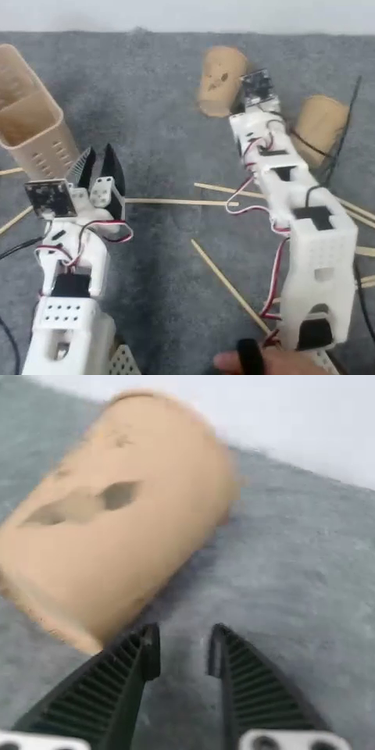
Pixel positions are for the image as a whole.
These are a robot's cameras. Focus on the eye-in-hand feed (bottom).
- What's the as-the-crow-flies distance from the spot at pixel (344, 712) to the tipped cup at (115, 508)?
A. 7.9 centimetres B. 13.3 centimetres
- B. 13.3 centimetres
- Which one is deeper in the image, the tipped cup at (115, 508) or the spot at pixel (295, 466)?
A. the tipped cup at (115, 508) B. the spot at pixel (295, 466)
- B. the spot at pixel (295, 466)
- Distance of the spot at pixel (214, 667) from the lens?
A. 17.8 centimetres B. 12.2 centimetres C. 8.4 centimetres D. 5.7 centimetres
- B. 12.2 centimetres
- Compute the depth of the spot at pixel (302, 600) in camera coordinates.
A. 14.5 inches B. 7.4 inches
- B. 7.4 inches
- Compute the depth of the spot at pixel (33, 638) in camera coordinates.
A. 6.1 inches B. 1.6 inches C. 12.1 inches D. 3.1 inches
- A. 6.1 inches
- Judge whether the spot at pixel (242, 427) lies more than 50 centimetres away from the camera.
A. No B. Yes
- A. No
